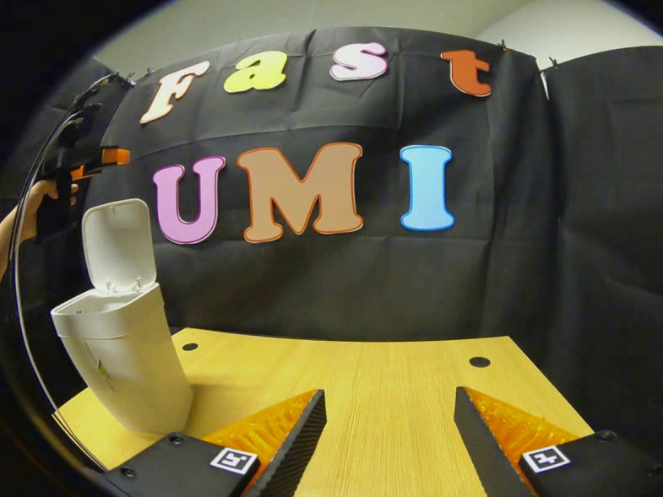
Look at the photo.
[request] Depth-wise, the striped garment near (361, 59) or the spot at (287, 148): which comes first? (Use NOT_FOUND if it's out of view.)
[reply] NOT_FOUND
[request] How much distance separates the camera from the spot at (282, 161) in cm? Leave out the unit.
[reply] 82.4
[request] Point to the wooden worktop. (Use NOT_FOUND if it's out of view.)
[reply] (391, 386)
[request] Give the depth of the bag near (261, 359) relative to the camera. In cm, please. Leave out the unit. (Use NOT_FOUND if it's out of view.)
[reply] NOT_FOUND
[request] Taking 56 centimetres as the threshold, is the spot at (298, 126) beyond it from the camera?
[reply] Yes
